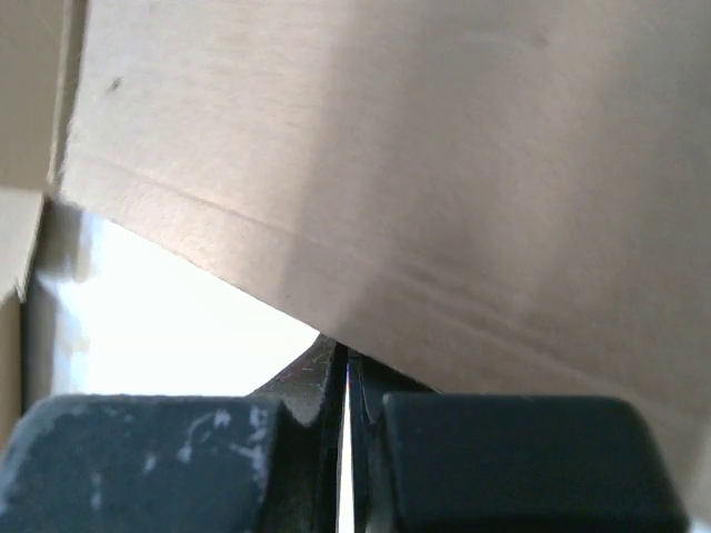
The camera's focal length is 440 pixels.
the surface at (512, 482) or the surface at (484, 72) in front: the surface at (512, 482)
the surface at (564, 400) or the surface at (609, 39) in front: the surface at (564, 400)
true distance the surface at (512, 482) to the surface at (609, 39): 11.2 cm
